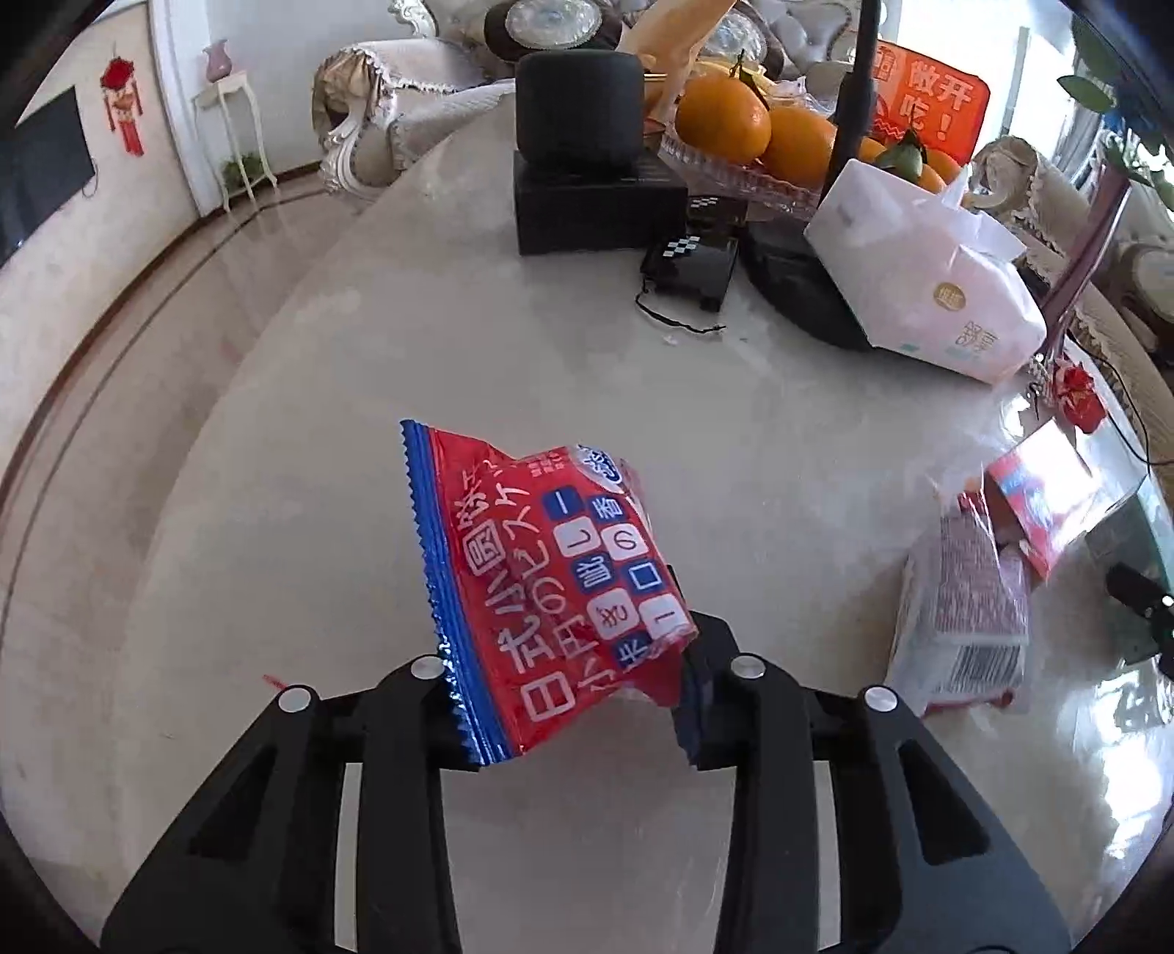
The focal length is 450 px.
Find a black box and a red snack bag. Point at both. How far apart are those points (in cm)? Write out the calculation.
Black box: at (560, 210), depth: about 21.4 cm
Red snack bag: at (552, 591), depth: about 7.9 cm
Offset in the image plane: about 16.5 cm
Depth offset = 21.4 - 7.9 = 13.5 cm
Total distance = sqrt(offset in the image plane^2 + depth offset^2) = sqrt(16.5^2 + 13.5^2) = 21.3 cm
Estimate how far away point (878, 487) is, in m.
0.148
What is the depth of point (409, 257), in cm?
24.0
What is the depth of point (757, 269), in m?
0.217
